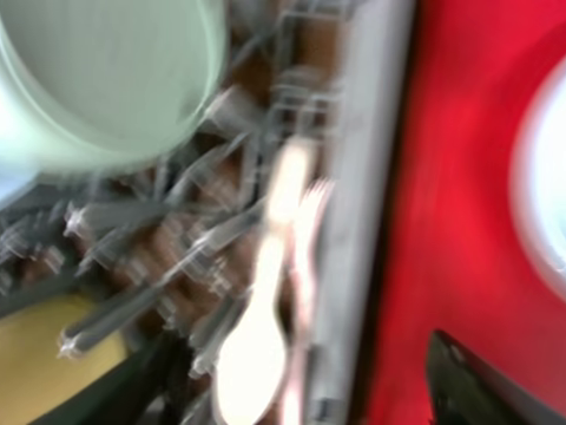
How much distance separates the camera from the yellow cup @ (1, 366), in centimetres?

That's 16.6 centimetres.

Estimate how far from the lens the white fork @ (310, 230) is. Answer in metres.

Maybe 0.207 metres.

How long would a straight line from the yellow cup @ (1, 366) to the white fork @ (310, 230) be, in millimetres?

I'd say 149 millimetres.

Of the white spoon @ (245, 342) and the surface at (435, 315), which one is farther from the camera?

The surface at (435, 315), it's more distant.

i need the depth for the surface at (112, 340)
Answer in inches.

Depth: 9.0 inches.

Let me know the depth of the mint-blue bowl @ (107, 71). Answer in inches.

The depth is 5.3 inches.

